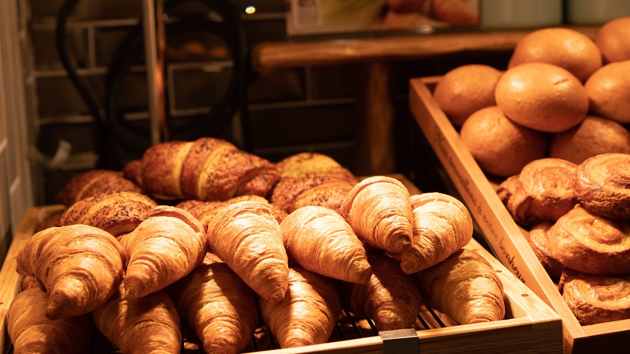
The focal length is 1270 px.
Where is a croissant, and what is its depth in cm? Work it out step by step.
Pixel: (200, 170)
Edges: (140, 171), (274, 169)
Apparent span = √((274 - 140)² + (171 - 169)²) = 134 px
Physical span ≈ 14.2 cm
Depth = focal length · physical span / apparent span = 1270 · 14.2 / 134 = 134.6 cm
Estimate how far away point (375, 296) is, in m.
1.088
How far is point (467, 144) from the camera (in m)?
1.376
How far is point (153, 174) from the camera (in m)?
1.341
